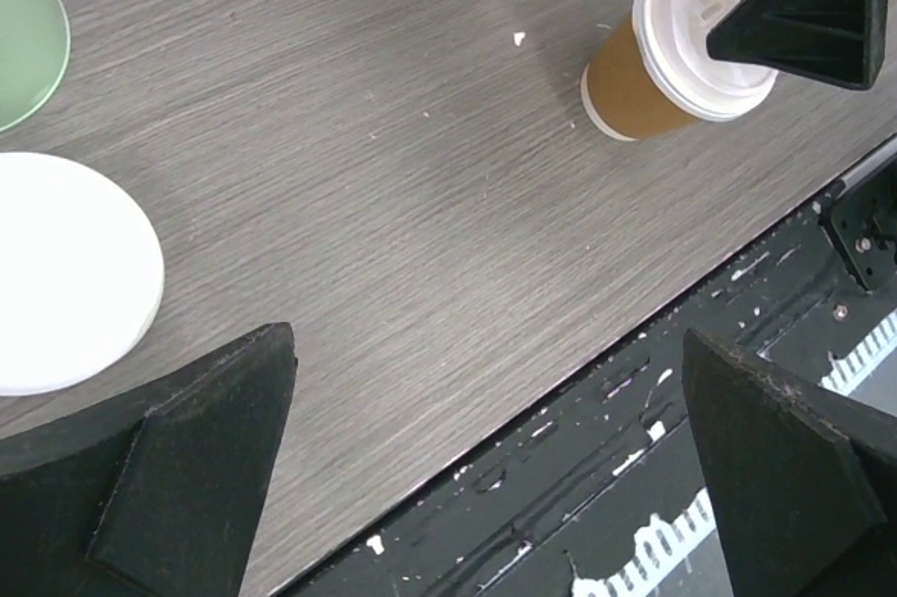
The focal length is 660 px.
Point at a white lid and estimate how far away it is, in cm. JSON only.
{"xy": [19, 263], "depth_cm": 24.6}
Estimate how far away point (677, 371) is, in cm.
41.6
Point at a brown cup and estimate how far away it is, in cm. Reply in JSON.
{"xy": [625, 103], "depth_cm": 38.0}
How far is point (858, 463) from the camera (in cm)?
7.8
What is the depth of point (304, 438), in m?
0.327
